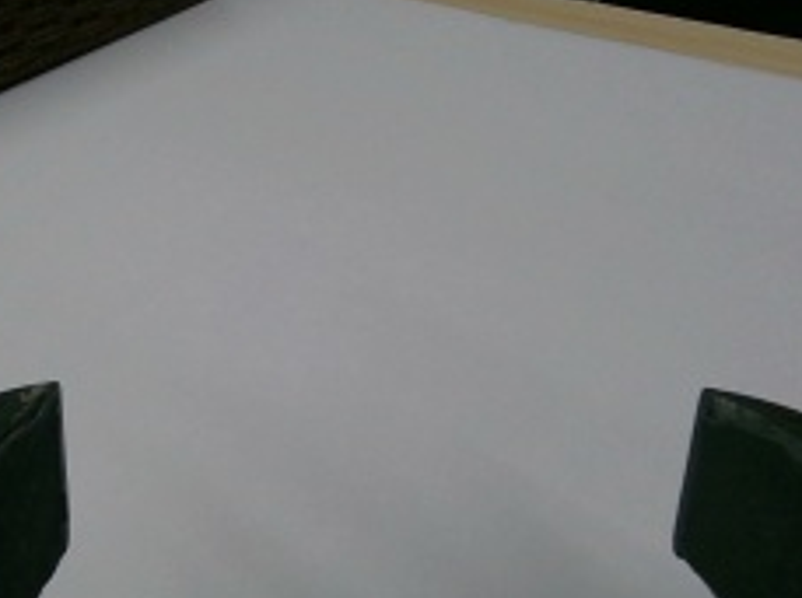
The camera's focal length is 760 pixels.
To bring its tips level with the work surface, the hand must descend 9 cm.
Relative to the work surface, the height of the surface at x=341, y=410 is 0 cm.
